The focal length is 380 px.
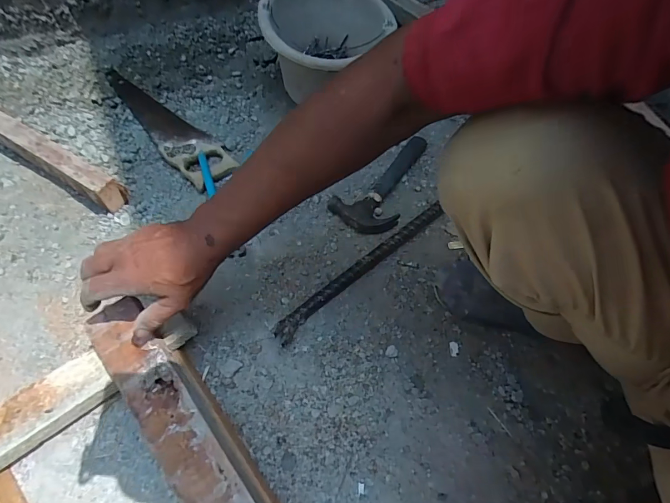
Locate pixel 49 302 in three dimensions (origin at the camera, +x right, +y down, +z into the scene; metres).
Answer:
(-0.447, 0.081, 0.601)

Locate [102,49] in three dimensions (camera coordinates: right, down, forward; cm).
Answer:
(-58.4, -50.7, 96.2)

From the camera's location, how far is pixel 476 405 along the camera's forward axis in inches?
21.68

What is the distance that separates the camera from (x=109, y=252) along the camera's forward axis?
0.406 meters

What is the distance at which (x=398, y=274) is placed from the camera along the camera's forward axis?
0.650 m

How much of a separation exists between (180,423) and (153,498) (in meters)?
0.139

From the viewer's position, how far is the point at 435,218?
2.300 ft

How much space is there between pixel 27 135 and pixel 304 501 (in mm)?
784

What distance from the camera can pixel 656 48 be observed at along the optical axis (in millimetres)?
182

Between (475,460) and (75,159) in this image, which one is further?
(75,159)

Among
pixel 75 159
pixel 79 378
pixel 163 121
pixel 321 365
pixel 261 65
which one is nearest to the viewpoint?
pixel 79 378

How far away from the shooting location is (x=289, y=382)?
1.821 feet

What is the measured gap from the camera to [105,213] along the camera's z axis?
0.697 metres

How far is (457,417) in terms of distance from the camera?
541mm

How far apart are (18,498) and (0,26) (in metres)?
1.003

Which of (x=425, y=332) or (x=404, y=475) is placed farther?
(x=425, y=332)

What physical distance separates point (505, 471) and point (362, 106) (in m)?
0.505

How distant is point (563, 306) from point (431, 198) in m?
0.431

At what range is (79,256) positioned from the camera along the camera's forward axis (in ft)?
2.104

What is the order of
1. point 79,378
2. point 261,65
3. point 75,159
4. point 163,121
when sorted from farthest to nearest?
1. point 261,65
2. point 163,121
3. point 75,159
4. point 79,378

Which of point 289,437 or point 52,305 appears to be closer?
point 289,437

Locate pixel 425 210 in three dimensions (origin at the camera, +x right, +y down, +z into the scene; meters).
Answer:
(0.167, -0.077, 0.712)

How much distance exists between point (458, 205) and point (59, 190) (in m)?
0.744
